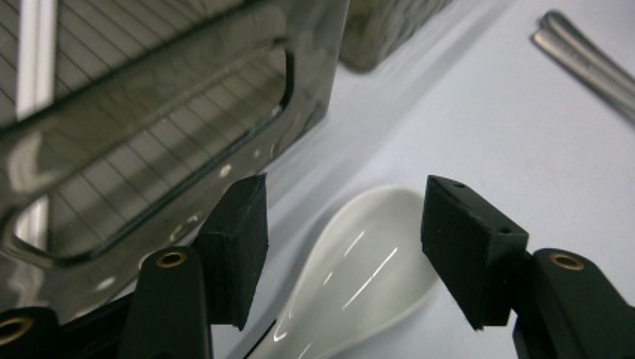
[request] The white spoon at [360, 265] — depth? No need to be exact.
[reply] 5 inches
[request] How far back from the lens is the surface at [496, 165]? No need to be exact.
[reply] 6 inches
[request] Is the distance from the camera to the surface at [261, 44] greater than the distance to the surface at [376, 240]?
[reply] No
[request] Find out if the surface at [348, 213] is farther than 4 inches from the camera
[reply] Yes
